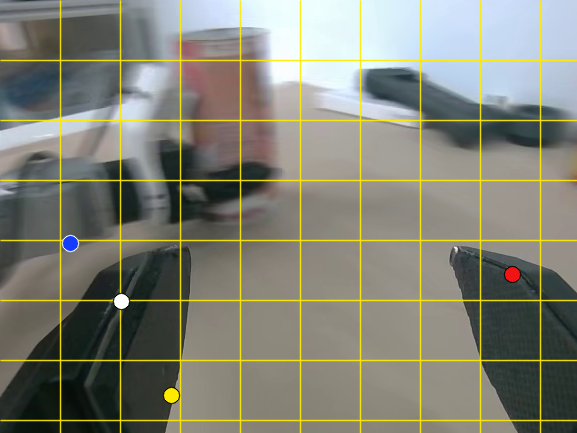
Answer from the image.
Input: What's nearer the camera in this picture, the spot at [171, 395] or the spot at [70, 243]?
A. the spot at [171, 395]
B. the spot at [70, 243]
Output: A. the spot at [171, 395]
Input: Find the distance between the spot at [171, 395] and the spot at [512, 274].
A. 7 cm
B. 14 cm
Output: A. 7 cm
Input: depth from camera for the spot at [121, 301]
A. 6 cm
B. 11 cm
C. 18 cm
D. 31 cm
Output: A. 6 cm
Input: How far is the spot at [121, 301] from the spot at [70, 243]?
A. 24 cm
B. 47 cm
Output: A. 24 cm
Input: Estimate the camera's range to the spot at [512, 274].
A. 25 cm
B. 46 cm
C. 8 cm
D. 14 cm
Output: C. 8 cm
